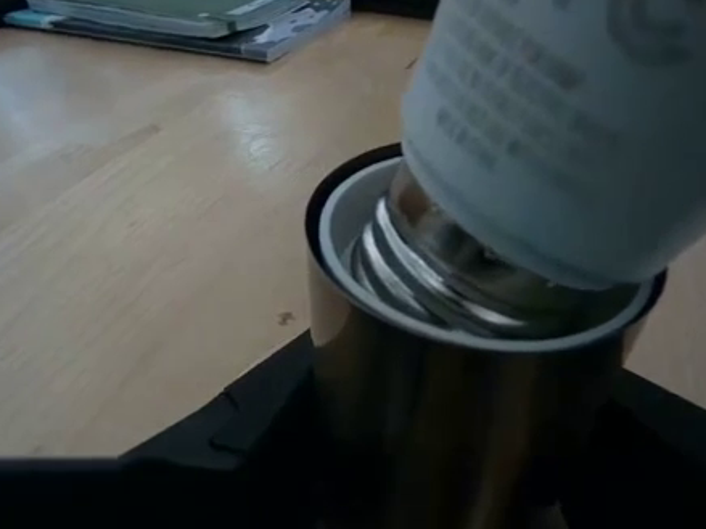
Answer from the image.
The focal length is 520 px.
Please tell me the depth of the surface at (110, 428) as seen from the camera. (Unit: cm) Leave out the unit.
12.9
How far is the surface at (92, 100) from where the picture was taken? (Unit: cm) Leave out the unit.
28.8
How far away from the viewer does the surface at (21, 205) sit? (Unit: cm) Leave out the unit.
20.8
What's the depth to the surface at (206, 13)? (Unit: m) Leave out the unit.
0.363
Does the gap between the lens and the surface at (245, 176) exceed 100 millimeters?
Yes.
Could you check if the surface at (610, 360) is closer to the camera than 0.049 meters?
No.
